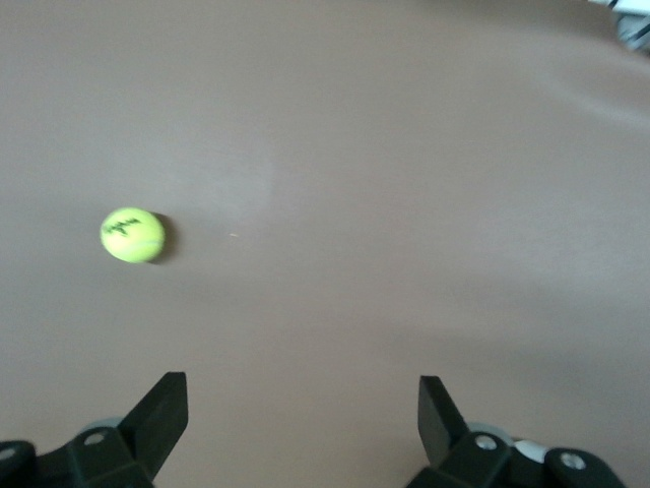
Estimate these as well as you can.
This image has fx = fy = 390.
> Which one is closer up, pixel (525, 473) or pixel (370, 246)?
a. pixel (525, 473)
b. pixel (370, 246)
a
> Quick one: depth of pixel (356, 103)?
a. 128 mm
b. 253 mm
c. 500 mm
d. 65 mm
c
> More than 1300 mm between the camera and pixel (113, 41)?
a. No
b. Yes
a
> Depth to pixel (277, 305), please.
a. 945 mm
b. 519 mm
b
